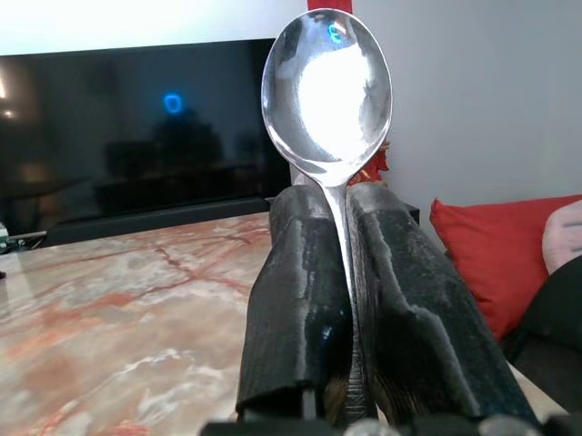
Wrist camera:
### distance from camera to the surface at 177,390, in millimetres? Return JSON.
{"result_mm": 348}

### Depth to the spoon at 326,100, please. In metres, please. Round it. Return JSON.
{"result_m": 0.11}

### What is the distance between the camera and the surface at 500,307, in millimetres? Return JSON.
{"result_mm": 827}

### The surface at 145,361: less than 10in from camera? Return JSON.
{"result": false}

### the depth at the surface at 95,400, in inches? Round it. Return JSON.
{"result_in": 14}

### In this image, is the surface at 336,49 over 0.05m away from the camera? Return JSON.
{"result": true}

